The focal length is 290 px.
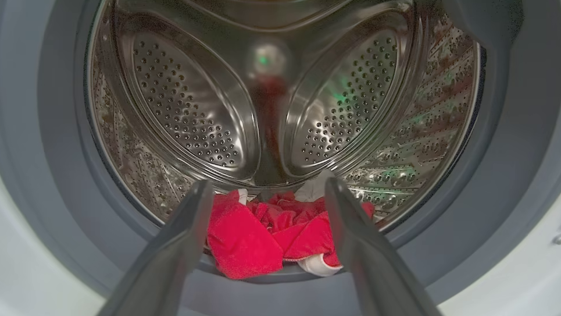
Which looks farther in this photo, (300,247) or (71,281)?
(300,247)

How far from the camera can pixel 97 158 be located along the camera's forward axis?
0.686ft

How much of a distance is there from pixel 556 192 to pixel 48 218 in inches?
11.96

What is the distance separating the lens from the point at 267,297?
0.237 metres

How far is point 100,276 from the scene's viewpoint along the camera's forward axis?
0.572 ft

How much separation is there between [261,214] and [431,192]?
0.504 ft

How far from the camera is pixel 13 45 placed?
108 mm

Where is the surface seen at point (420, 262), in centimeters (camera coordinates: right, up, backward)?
(11.2, -8.4, -22.8)

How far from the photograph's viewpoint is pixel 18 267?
163 millimetres

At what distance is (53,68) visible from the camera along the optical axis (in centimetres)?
13.9

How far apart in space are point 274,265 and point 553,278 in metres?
0.220

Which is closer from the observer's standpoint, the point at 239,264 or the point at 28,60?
the point at 28,60

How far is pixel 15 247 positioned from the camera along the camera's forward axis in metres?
0.157

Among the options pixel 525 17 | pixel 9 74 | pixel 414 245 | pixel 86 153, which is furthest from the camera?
pixel 414 245

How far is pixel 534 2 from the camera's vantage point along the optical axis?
142 millimetres

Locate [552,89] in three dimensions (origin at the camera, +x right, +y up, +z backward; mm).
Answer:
(147, 37, -153)

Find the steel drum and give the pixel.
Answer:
[267,82]

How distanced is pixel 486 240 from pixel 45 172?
27.3cm
